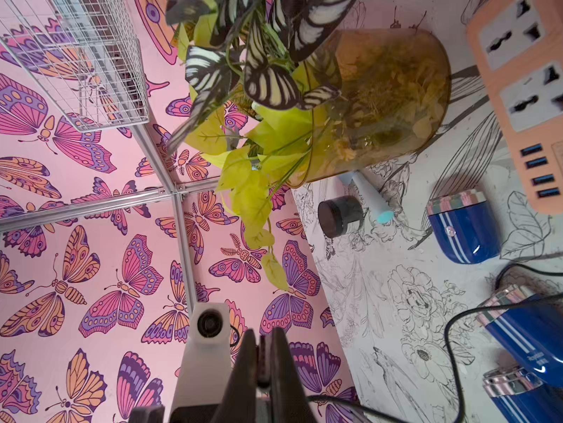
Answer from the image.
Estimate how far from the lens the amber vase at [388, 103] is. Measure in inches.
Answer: Around 9.9 inches.
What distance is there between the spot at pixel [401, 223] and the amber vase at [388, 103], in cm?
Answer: Around 18.5 centimeters.
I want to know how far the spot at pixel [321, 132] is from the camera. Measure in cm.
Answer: Around 23.9 centimeters.
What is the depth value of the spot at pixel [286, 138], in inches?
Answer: Around 10.0 inches.
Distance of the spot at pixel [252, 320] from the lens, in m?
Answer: Around 0.749 meters.
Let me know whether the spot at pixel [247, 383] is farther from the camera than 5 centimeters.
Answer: Yes.
